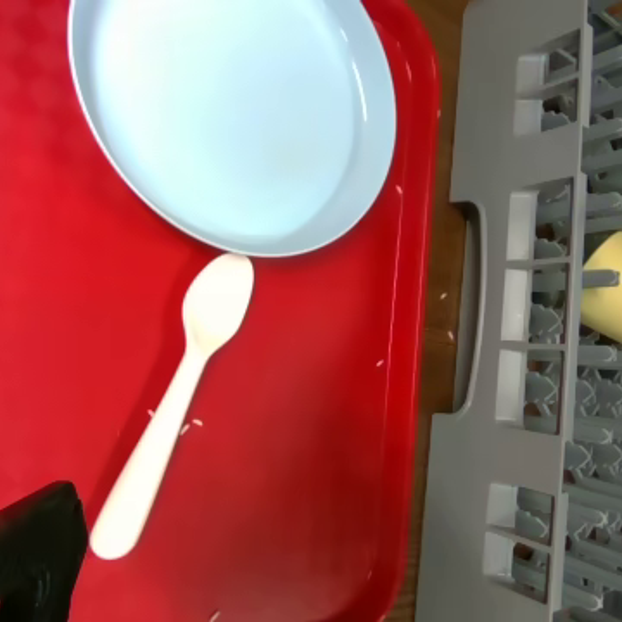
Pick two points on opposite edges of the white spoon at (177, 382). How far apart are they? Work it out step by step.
True size: about 15.8 cm
Edge pixels: (96, 553), (238, 256)
Size in the image = sqrt((238 - 96)^2 + (553 - 256)^2) = 329 px
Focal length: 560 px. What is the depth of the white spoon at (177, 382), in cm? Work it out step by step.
Depth = focal length * true size / size in the image = 560 * 15.8 / 329 = 26.9 cm
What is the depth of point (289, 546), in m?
0.324
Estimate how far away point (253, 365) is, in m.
0.313
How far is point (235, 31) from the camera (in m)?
0.308
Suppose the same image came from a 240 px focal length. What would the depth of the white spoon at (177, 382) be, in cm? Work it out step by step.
Depth = focal length * true size / size in the image = 240 * 15.8 / 329 = 11.5 cm
